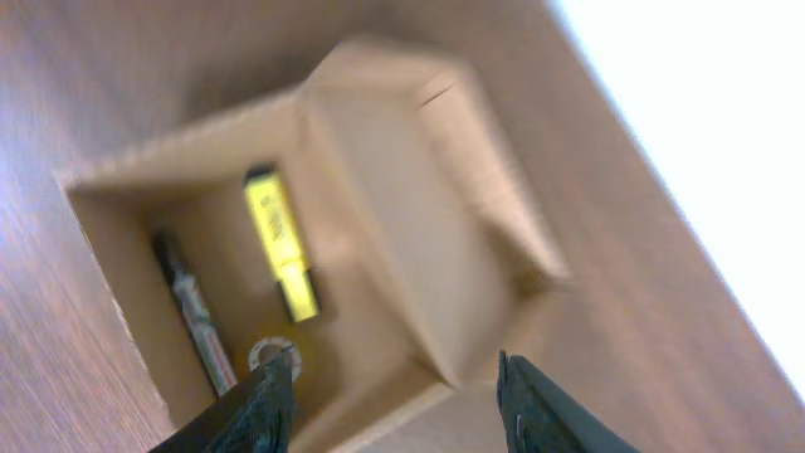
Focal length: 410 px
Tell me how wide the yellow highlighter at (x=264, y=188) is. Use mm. Probably around 26 mm.
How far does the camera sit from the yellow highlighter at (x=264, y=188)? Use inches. The camera is 11.8 in from the yellow highlighter at (x=264, y=188).
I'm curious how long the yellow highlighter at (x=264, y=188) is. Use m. I'd say 0.119 m.
